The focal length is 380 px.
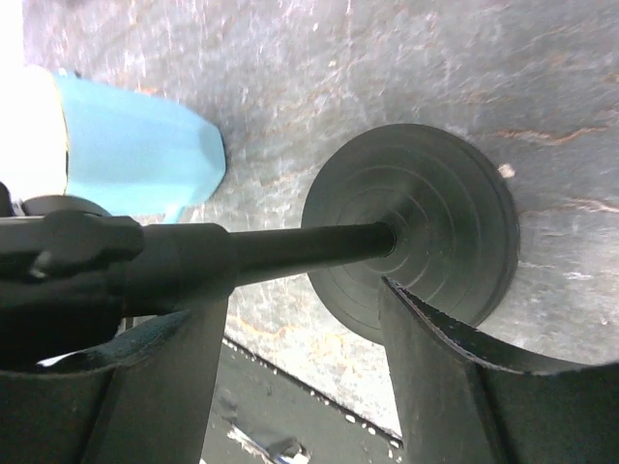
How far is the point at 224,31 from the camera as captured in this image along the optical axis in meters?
0.27

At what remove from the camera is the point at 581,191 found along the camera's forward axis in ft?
0.49

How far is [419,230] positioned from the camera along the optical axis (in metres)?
0.18

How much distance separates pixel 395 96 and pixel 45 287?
175 millimetres

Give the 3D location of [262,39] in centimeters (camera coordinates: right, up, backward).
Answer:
(-3.0, 12.7, -24.7)

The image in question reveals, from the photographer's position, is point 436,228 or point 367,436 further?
point 367,436

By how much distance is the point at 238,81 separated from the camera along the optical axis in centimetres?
26.3

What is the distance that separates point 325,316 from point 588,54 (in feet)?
0.58

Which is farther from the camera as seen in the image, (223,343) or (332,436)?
(223,343)

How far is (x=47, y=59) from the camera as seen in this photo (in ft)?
1.54

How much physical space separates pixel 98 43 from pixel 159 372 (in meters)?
0.42

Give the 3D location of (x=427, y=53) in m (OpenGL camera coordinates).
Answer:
(0.058, 0.087, -0.182)

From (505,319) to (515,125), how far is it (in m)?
0.09

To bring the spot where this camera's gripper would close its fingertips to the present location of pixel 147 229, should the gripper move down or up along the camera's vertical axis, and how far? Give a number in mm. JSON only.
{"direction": "up", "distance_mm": 22}

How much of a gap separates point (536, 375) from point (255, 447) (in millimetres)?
276

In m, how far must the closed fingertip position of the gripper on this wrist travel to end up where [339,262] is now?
0.02

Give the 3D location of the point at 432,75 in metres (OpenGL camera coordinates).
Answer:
(0.060, 0.076, -0.181)

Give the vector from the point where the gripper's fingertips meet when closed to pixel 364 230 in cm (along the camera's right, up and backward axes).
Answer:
(2.7, 2.2, -2.1)

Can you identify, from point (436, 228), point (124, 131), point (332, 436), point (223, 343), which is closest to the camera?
point (436, 228)

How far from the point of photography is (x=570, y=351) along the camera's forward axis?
155 millimetres

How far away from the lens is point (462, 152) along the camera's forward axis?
167mm

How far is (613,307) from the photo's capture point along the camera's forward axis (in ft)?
0.48

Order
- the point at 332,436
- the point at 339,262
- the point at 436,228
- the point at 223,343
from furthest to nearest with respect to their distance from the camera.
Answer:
the point at 223,343, the point at 332,436, the point at 436,228, the point at 339,262

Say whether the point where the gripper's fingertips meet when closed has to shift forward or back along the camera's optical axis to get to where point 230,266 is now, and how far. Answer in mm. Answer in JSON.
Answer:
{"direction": "back", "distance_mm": 45}

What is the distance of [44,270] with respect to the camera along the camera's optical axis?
7.1 centimetres

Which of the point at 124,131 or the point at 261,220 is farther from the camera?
the point at 261,220
